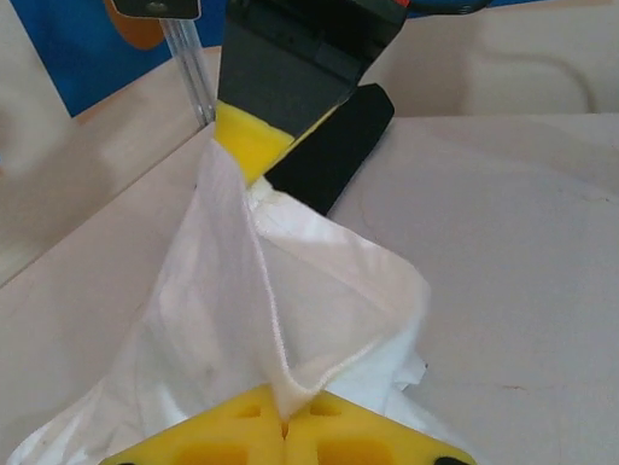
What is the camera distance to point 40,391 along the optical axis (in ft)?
1.347

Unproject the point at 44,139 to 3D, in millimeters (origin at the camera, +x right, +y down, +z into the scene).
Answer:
(-366, -128, 628)

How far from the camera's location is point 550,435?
0.967ft

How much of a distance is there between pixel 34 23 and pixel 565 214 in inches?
26.53

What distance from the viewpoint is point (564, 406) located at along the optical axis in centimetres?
30.8

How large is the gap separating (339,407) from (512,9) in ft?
2.221

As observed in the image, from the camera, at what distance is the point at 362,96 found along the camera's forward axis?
0.662 m

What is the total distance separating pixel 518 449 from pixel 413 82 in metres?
0.567

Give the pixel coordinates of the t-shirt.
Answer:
(279, 309)

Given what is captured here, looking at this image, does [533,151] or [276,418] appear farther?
[533,151]

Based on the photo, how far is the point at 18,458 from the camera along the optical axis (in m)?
0.351

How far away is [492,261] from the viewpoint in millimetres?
427

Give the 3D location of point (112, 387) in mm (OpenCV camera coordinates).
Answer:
(-164, 129, 384)

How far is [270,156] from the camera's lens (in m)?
0.195

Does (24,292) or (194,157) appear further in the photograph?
(194,157)

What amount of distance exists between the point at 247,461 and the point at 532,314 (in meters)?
0.355

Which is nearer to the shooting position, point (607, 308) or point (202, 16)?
point (607, 308)

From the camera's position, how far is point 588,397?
12.17 inches
